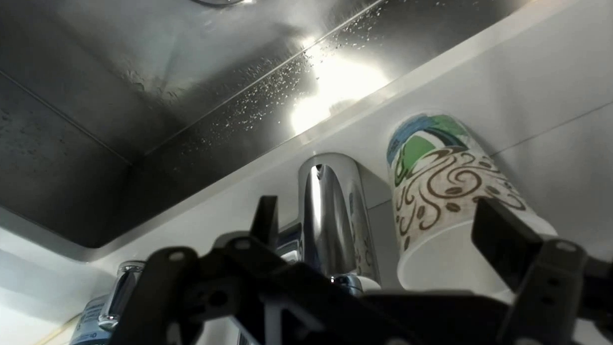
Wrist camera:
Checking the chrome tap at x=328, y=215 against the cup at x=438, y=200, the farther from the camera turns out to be the chrome tap.
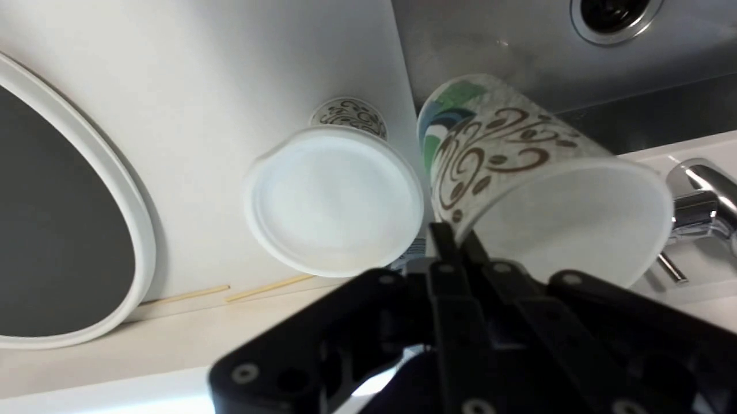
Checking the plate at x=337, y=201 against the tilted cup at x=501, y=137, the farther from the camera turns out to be the plate.
